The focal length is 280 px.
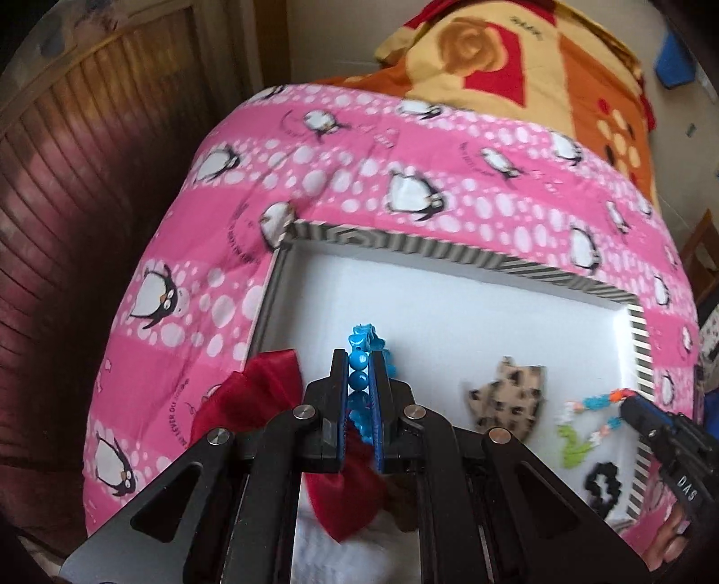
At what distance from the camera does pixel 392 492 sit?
0.406ft

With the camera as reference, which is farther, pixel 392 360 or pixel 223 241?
pixel 223 241

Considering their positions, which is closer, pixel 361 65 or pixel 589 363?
pixel 589 363

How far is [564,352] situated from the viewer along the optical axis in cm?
17.6

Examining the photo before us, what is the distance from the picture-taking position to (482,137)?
253mm

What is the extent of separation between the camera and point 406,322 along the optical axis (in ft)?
0.591

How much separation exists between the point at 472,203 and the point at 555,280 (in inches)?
3.90

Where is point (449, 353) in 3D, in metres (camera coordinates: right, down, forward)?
(0.062, 0.039, 0.173)

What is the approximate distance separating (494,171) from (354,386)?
244mm

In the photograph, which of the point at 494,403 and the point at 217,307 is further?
the point at 217,307

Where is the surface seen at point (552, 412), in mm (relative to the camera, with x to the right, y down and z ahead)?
(148, 89, 156)

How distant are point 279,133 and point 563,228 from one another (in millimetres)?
301

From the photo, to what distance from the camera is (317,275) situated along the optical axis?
0.620 feet

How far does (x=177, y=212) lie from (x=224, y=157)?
69mm

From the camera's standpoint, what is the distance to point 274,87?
272 millimetres

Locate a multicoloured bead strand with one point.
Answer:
[592, 404]

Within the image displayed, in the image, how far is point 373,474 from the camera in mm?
126

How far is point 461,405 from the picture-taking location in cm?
15.9

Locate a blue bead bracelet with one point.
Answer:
(359, 359)
